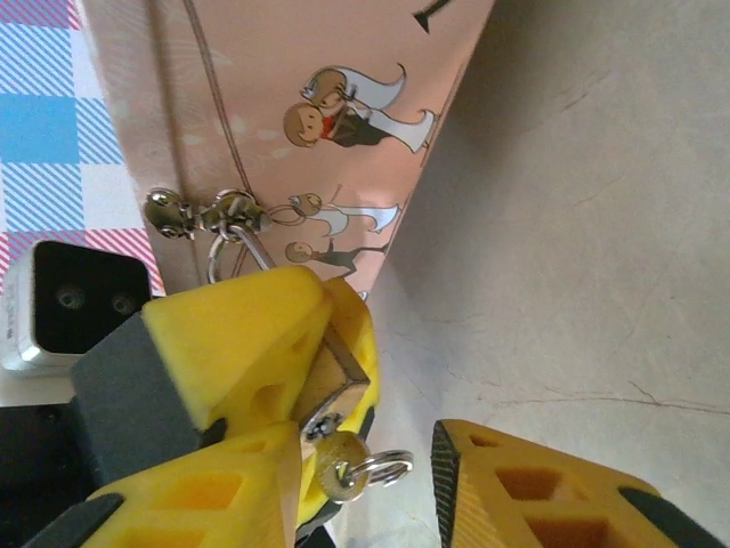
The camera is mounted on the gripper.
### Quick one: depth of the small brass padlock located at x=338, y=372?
~100 mm

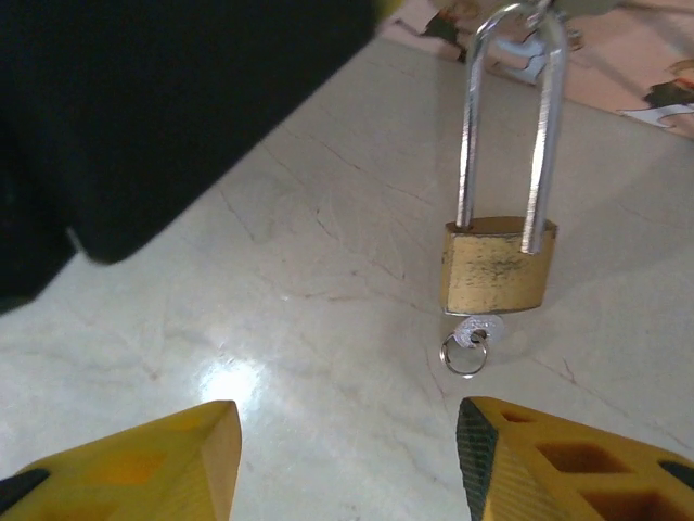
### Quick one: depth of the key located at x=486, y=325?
~136 mm

